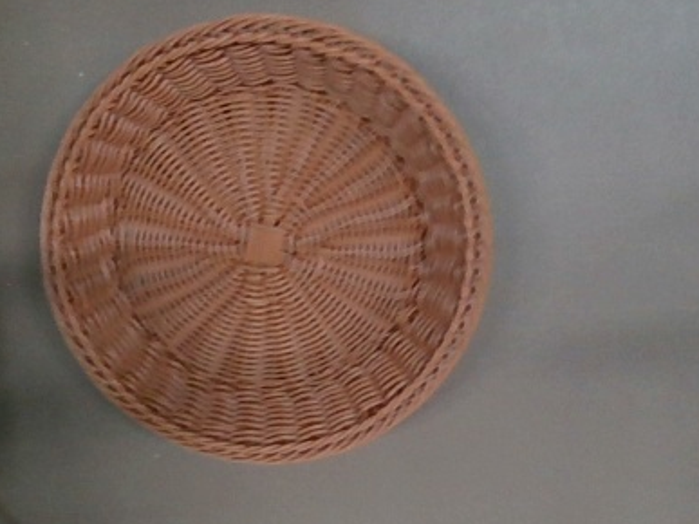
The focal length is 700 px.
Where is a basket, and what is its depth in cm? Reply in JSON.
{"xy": [268, 215], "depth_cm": 48.7}
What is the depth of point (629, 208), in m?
0.492
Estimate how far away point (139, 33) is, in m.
0.475
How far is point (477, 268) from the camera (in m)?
0.452
